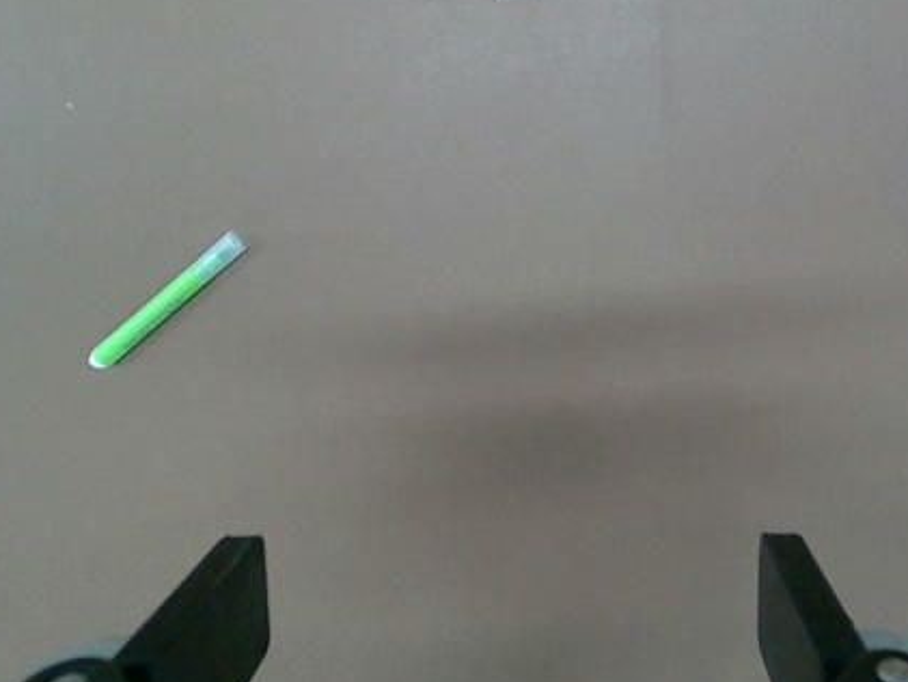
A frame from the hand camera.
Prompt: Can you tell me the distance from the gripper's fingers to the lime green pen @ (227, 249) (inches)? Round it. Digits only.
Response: 18

